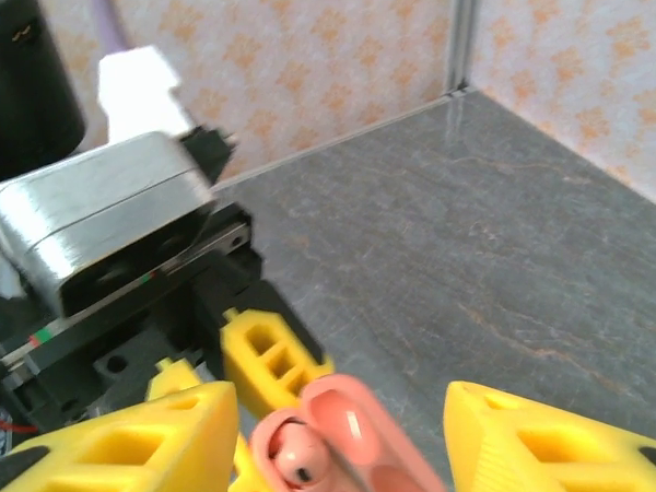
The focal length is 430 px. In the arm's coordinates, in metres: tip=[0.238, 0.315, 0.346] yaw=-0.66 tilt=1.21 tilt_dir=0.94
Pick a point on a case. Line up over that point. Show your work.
Case: at (347, 441)
Spot straight below the gripper: (355, 466)
Gap right in the picture ~ -0.003 m
Gap up in the picture ~ 0.007 m
Picture right, in the arm's axes = (cos(yaw), sin(yaw)) = (cos(-0.66), sin(-0.66)) = (0.790, -0.613)
Picture up, in the arm's axes = (-sin(yaw), cos(yaw)) = (0.613, 0.790)
Move = gap right * picture right + gap up * picture up = -0.003 * (0.790, -0.613) + 0.007 * (0.613, 0.790) = (0.002, 0.007) m
New position = tip + move = (0.238, 0.315) + (0.002, 0.007) = (0.240, 0.322) m
Length of the move = sqrt(0.002**2 + 0.007**2) = 0.007 m
Lined up before moving (within 0.02 m)? 0.007 < 0.02, so yes
